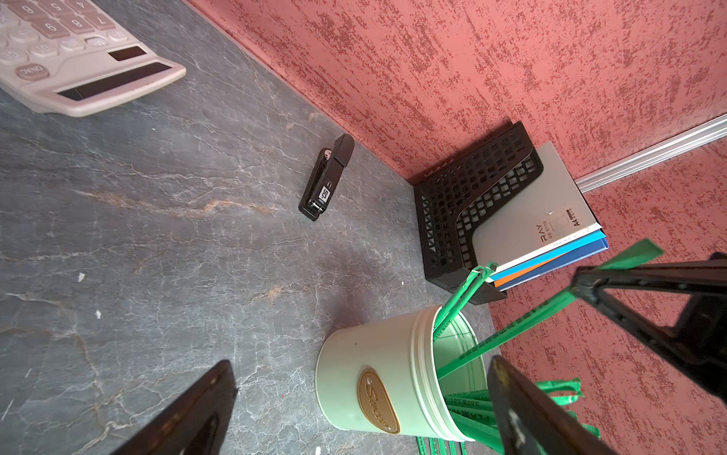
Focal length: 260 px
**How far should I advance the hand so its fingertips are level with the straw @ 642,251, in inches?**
2.9 in

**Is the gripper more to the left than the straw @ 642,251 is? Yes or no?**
yes

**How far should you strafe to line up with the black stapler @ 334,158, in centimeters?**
left by 4.0 cm

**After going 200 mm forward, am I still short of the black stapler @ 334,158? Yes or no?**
yes

